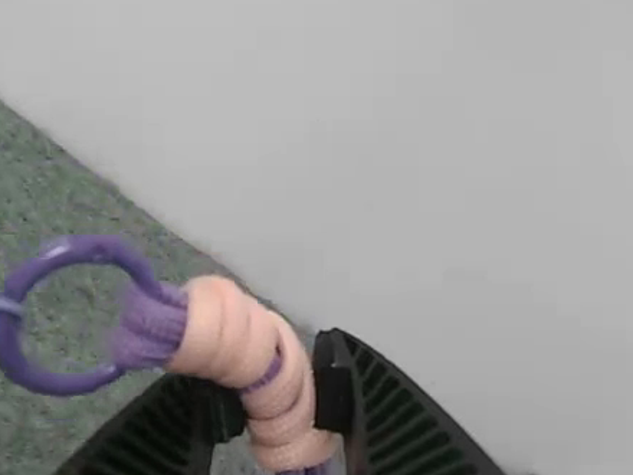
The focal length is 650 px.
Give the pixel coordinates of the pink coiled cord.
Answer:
[245, 351]

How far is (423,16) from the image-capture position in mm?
415

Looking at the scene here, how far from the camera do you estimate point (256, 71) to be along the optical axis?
1.426 feet

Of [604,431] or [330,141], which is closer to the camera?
[330,141]

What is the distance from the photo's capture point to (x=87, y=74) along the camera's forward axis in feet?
1.426

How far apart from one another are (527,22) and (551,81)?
4.6cm

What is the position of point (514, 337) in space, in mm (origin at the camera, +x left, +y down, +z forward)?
(-173, 87, 572)

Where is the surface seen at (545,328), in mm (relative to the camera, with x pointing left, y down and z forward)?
(-198, 79, 565)

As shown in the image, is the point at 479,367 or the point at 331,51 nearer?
the point at 331,51

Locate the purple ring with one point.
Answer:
(62,314)

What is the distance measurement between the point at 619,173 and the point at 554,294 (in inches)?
4.63

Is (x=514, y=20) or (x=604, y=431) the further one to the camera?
(x=604, y=431)

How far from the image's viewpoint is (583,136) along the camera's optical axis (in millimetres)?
464

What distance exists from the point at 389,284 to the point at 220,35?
236 mm

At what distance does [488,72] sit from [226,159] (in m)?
0.192

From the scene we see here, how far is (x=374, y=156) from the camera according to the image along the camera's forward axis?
1.548ft

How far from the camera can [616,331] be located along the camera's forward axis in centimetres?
56.5

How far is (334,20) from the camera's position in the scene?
0.415m

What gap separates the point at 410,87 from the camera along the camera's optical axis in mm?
444
